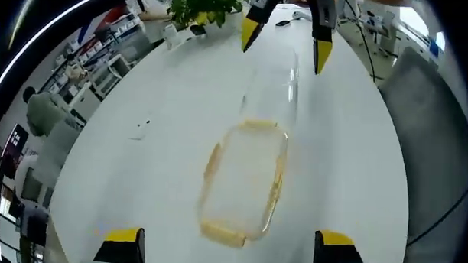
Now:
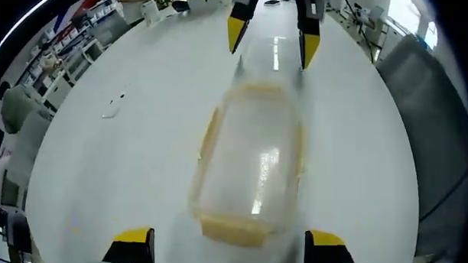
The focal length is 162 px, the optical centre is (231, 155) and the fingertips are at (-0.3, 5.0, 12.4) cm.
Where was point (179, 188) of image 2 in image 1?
[189, 203]
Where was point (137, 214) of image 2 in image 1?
[156, 222]
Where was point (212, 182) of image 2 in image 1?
[212, 199]
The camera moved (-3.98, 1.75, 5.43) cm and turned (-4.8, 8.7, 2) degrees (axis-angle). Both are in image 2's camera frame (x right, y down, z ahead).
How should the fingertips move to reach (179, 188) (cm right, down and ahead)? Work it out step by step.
In image 1: (189, 203)
Lens distortion: small
With the camera's turn undone = (189, 203) rotated by (4.8, -8.7, -2) degrees = (164, 193)
Parallax in x = 164 - 179 = -15 px
Pixels from centre = 164 - 231 = -67 px
Depth = (focal length × move right - pixels from centre × move ahead) / parallax = (162 × (-3.98) - (-67) × 5.43) / (-15) = (-644.76 - (-363.81)) / (-15) = -280.95 / (-15) = 18.7 cm
Right of the camera ≈ -6.3 cm
Down from the camera ≈ 3.9 cm
Offset = (right, down, depth) - fingertips = (-6.3, 3.9, 18.7) - (-0.3, 5.0, 12.4) = (-6.0, -1.1, 6.3) cm
Between the fingers? no
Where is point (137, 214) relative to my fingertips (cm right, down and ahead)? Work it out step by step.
In image 1: (156, 222)
Lens distortion: too large to triangulate
Depth ≈ 16.9 cm
Right of the camera ≈ -11.8 cm
Down from the camera ≈ 7.3 cm
Offset = (right, down, depth) - fingertips = (-11.8, 7.3, 16.9) - (-0.3, 5.0, 12.4) = (-11.5, 2.3, 4.5) cm
Between the fingers? no
